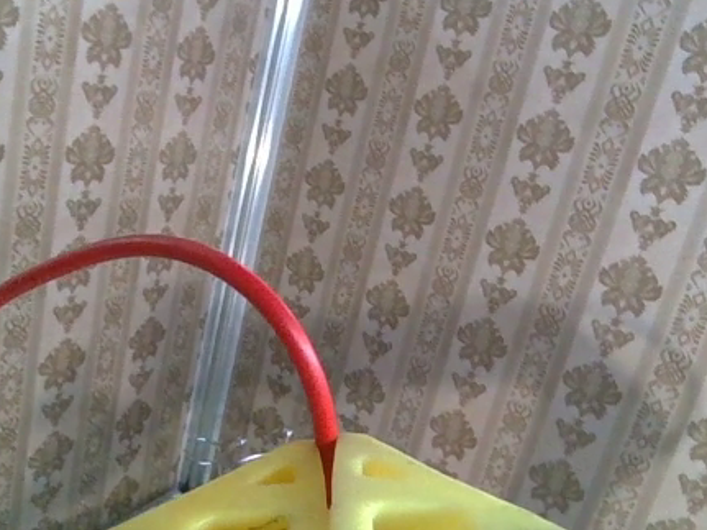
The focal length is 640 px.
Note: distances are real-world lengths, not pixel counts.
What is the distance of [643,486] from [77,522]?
0.764m

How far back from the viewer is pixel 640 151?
0.720 meters

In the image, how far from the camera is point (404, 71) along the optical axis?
0.838 meters

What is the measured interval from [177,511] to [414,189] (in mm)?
801

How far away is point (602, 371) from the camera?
2.538ft

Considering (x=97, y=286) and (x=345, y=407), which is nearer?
(x=97, y=286)

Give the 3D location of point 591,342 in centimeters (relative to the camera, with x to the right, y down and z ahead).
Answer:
(28.1, 9.1, 77.6)

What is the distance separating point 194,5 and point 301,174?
279mm

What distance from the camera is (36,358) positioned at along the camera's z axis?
2.462ft

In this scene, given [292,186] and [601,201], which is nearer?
[601,201]

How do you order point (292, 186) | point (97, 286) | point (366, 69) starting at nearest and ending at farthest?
point (97, 286) → point (366, 69) → point (292, 186)

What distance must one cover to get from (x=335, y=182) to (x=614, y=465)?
505 millimetres

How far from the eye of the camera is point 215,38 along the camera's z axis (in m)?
0.817

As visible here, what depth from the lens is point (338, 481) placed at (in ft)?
0.256

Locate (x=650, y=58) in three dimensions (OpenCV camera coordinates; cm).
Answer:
(32.3, -22.6, 70.2)

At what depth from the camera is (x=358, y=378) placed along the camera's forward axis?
937mm

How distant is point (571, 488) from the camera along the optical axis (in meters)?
0.809

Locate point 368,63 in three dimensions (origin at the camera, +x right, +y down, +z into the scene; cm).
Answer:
(2.0, -27.5, 86.1)

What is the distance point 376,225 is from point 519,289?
210 millimetres

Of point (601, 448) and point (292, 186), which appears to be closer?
point (601, 448)

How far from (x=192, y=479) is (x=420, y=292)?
0.551 m

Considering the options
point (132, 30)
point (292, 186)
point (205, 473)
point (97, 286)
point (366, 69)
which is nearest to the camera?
point (132, 30)

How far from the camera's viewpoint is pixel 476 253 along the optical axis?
0.827 metres
